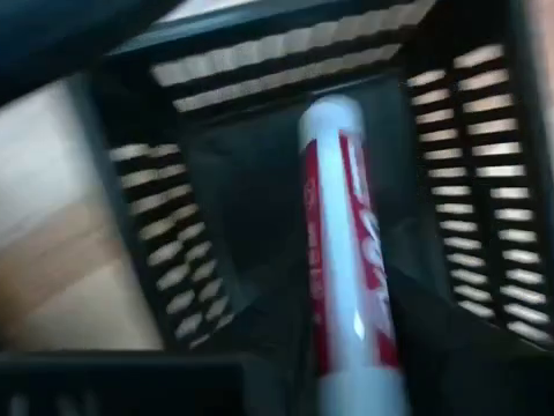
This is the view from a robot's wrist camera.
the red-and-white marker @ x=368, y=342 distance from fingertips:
2 in
